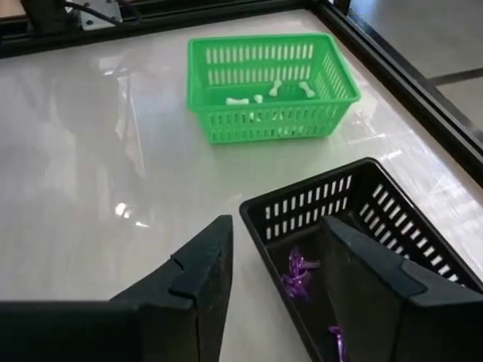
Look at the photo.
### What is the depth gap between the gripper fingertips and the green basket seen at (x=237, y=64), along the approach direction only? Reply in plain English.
Roughly 0.281 m ahead of the tips.

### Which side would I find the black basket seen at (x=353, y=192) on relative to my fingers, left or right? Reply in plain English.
Right, that's it.

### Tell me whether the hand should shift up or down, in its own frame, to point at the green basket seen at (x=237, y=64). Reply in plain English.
Move up.

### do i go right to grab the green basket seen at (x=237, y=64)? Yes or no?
no

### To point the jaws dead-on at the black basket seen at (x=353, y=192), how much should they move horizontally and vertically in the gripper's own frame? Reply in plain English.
It's 0.069 m right and 0.047 m down.

